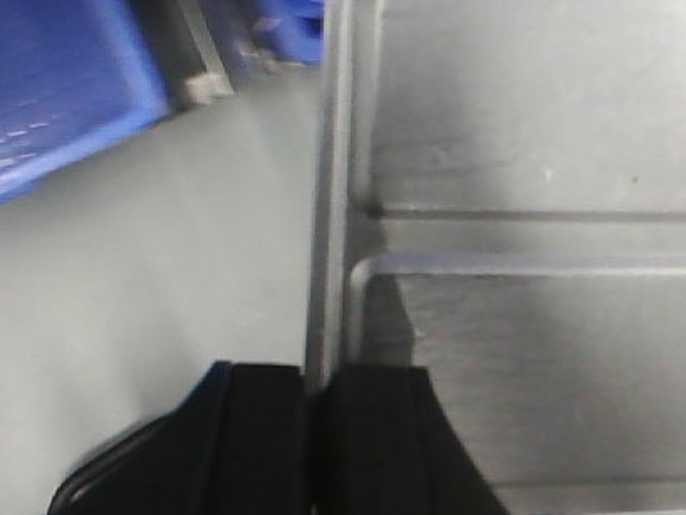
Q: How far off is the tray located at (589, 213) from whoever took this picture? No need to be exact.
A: About 6 in.
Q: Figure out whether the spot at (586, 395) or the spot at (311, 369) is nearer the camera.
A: The spot at (311, 369).
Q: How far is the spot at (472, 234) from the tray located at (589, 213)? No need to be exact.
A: About 1 in.
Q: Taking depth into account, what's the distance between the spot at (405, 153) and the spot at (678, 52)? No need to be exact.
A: About 2 in.
